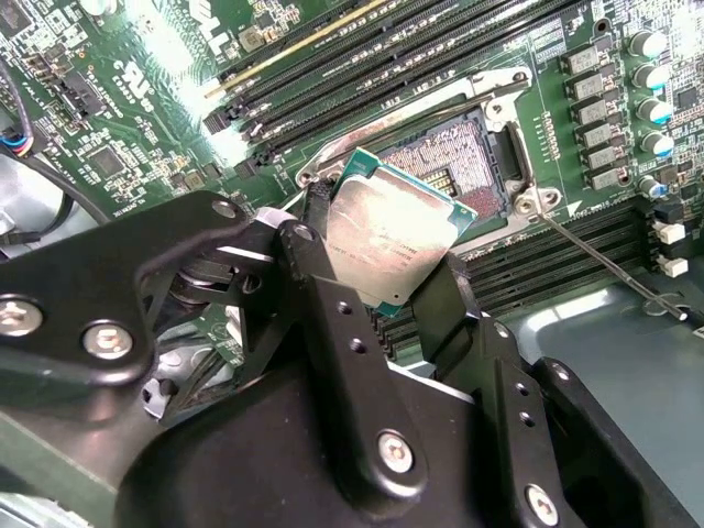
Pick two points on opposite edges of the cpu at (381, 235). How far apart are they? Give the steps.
Physical span ≈ 4.2 cm
Opposite edges: (328, 206), (435, 265)
Span in the image = √((435 - 328)² + (265 - 206)²) = 122 px
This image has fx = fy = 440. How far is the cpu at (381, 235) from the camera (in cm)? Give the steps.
Depth = focal length · physical span / span in the image = 440 · 4.2 / 122 = 15.1 cm
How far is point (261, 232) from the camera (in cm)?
12.0
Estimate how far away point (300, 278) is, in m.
0.097
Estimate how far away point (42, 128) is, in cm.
17.8
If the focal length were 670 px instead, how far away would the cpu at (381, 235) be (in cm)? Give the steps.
Depth = focal length · physical span / span in the image = 670 · 4.2 / 122 = 23.1 cm
